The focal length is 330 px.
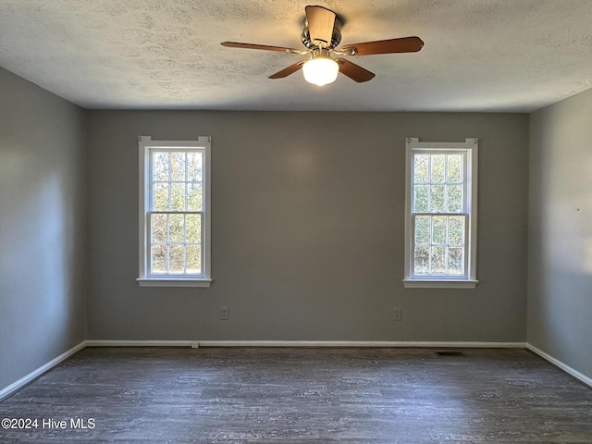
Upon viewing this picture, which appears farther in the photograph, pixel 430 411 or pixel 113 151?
pixel 113 151

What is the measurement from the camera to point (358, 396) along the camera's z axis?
2605 millimetres

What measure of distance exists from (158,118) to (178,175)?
24.8 inches

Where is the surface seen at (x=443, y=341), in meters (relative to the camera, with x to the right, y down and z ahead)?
(1.61, 1.31, 3.59)

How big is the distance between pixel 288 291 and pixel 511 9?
2910 mm

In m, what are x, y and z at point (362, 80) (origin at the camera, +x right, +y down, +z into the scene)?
(0.42, -0.91, 2.11)

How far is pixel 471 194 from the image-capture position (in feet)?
11.7

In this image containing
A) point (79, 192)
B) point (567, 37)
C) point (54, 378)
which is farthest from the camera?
point (79, 192)

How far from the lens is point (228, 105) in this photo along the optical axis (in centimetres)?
339

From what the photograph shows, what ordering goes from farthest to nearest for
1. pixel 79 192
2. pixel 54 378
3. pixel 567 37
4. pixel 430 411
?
pixel 79 192, pixel 54 378, pixel 430 411, pixel 567 37

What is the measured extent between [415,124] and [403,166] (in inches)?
18.6

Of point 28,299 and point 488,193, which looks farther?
point 488,193

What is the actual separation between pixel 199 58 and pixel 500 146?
3.17m

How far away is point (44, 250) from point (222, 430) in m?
2.28

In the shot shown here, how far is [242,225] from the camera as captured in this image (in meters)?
3.57

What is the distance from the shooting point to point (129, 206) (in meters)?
3.57

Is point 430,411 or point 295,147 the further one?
point 295,147

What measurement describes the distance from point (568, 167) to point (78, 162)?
15.9ft

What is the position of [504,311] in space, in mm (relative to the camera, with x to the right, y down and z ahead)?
(2278, 975, 3590)

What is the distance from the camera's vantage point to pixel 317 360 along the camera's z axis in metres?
3.25

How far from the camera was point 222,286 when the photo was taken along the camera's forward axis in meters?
3.58

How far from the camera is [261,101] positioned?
324 centimetres

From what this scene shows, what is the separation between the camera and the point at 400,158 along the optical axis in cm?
356
